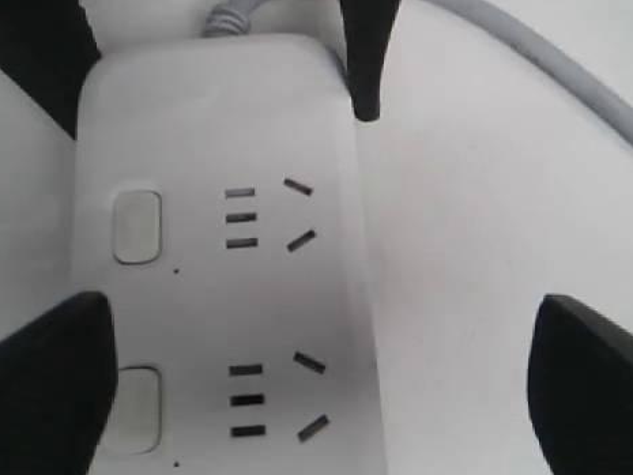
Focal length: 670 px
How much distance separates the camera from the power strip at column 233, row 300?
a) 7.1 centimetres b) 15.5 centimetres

b

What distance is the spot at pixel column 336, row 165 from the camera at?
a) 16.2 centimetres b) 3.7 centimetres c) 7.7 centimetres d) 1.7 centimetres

a

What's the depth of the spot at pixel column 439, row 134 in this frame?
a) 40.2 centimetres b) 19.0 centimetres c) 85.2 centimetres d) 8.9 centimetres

b

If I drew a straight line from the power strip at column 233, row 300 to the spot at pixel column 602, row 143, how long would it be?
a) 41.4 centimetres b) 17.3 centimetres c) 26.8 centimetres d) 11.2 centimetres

d

